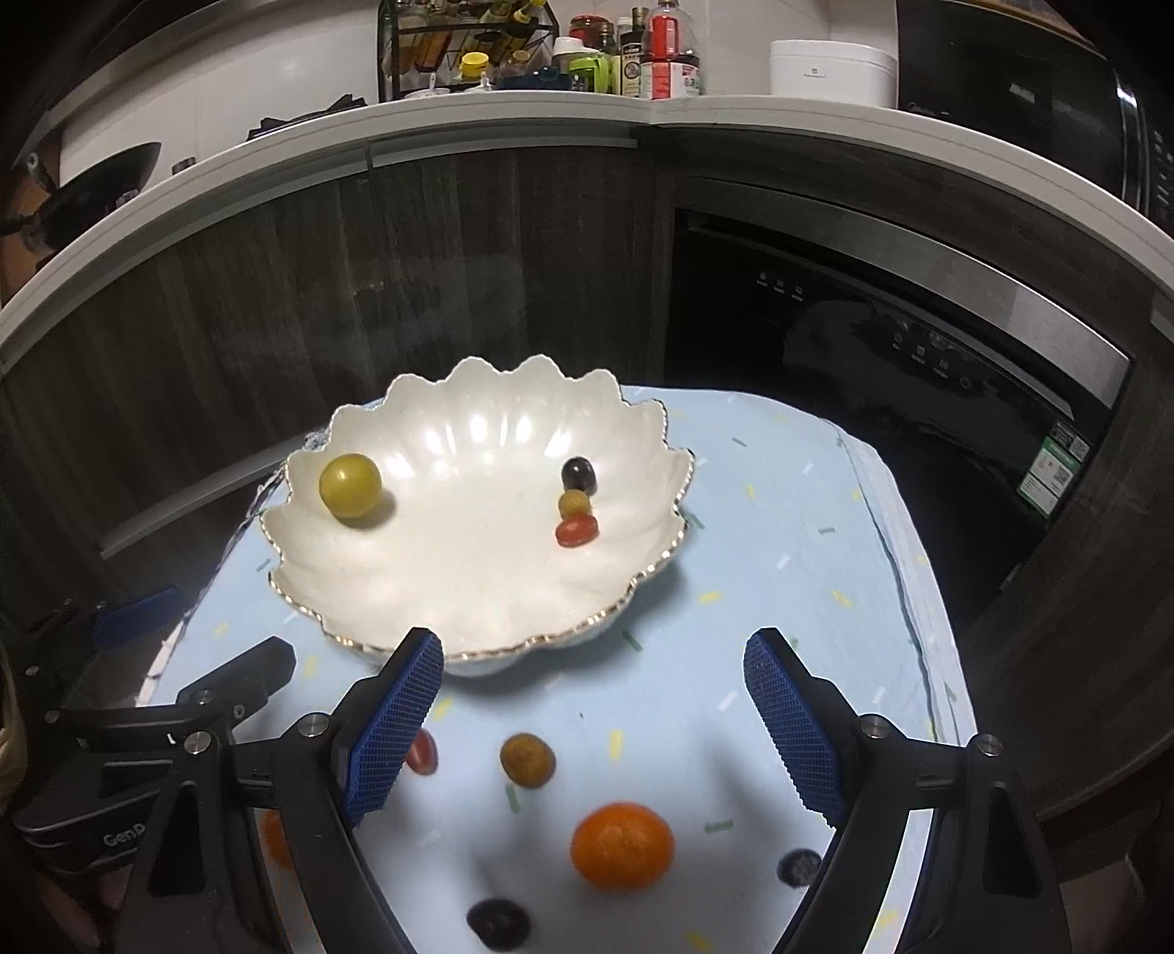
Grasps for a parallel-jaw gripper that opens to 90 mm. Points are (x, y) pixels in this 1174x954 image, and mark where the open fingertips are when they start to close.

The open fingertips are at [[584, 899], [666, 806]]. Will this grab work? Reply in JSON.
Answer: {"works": true}

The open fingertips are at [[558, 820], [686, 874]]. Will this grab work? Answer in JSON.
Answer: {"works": true}

